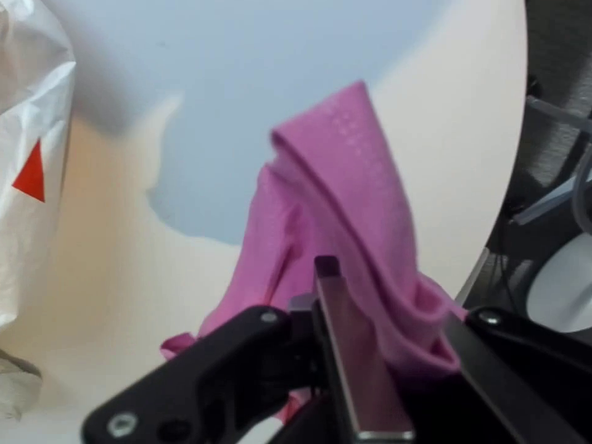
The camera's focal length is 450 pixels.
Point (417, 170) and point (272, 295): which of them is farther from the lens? point (417, 170)
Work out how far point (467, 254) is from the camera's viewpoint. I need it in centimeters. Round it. 55 cm
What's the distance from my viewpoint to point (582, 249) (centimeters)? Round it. 179 cm
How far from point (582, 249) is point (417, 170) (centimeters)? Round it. 162 cm
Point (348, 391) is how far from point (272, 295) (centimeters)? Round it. 8 cm
